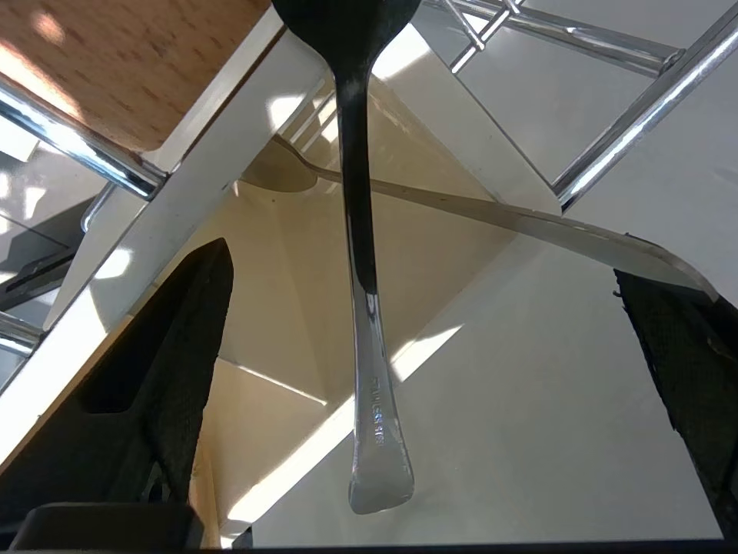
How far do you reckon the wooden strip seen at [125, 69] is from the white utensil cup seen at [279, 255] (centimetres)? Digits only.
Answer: 11.1
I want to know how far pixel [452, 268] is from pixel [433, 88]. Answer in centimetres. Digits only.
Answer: 5.0
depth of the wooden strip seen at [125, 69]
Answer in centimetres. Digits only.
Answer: 8.3
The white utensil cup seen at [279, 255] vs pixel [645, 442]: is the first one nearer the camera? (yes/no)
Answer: no
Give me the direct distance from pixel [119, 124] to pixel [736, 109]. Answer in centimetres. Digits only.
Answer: 16.3
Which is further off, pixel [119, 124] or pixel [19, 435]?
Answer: pixel [19, 435]
